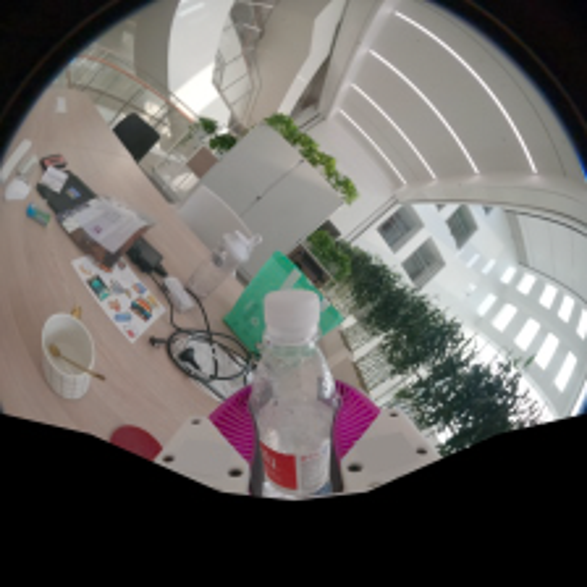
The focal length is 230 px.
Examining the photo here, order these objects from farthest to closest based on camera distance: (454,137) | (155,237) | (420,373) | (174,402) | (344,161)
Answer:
(344,161), (454,137), (420,373), (155,237), (174,402)

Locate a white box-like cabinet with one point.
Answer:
[263, 179]

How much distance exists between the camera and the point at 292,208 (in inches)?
100.14

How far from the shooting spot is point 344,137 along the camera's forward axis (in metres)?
5.533

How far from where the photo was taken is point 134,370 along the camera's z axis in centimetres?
27.6

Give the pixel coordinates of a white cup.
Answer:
(66, 349)

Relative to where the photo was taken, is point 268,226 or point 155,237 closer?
point 155,237

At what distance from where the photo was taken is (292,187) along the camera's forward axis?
246.7 cm

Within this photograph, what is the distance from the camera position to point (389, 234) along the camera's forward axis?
19.910ft

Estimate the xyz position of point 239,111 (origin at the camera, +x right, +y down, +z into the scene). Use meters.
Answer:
(-1.333, -4.369, 4.085)

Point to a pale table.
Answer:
(79, 315)

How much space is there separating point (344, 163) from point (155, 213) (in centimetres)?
645.0

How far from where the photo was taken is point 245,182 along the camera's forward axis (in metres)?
2.413

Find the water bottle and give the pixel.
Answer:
(292,394)

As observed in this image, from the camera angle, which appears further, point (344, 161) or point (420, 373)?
point (344, 161)

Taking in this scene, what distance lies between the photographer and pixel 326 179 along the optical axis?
8.242 ft

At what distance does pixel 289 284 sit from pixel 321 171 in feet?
7.988

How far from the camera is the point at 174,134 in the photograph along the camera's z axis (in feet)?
10.720

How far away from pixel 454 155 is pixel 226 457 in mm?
5363

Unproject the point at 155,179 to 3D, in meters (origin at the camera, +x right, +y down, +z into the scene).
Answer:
(-2.151, -1.744, 2.726)

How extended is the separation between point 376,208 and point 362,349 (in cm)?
474.2
